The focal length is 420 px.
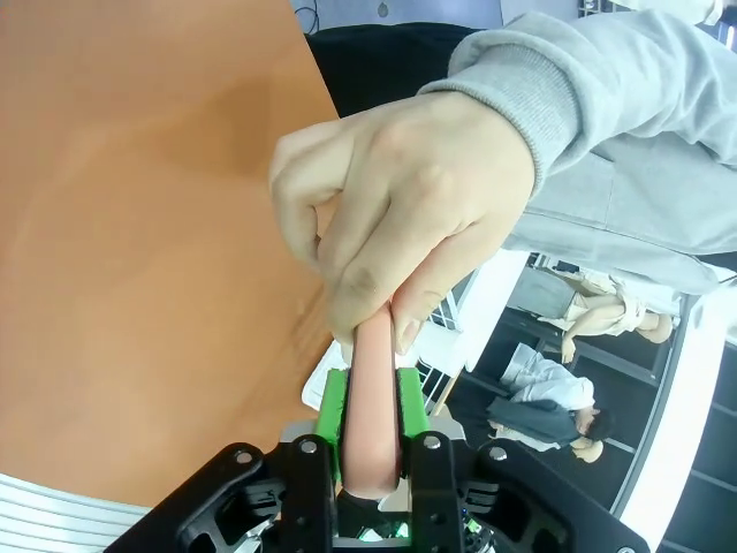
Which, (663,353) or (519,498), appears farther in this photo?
(663,353)

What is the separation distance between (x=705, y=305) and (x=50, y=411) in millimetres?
5771

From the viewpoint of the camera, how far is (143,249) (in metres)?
0.371

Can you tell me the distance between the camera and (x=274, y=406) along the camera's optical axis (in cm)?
65.5

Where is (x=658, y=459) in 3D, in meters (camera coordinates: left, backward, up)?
(-3.164, -3.467, -1.917)

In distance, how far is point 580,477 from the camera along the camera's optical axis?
12.654 feet

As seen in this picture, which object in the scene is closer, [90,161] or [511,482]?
[511,482]

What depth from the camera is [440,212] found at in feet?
0.634

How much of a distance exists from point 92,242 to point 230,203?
16.6cm

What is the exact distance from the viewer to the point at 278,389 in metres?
0.646

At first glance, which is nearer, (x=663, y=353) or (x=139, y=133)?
(x=139, y=133)

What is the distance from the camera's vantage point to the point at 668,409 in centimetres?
366.7

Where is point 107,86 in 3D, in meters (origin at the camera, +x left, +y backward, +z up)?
(0.220, -0.278, 0.166)

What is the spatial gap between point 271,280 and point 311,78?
0.877 ft

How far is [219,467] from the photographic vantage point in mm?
104

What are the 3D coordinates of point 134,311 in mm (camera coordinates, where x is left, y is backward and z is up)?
(240, -383, -30)

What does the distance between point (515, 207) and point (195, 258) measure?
344mm

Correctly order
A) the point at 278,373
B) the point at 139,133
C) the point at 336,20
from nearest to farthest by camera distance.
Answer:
the point at 139,133, the point at 278,373, the point at 336,20

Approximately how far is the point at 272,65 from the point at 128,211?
8.85 inches

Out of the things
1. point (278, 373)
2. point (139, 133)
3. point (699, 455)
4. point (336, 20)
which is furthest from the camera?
point (699, 455)

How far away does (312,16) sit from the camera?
136.4cm

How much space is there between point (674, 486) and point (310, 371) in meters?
4.693

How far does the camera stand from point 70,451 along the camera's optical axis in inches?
13.72
